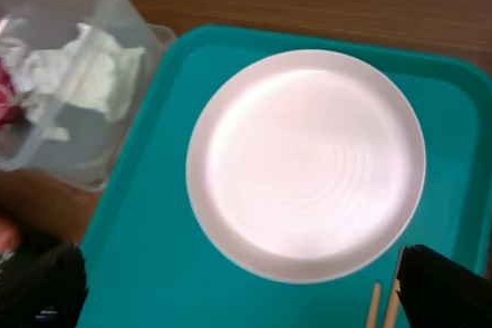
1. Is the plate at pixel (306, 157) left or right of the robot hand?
right
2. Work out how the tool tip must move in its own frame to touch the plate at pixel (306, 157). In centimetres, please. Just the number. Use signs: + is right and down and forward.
5.1, 7.3, 18.9
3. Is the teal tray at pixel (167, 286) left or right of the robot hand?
left
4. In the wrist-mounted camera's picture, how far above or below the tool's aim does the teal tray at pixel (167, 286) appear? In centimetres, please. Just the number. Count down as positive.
17.3
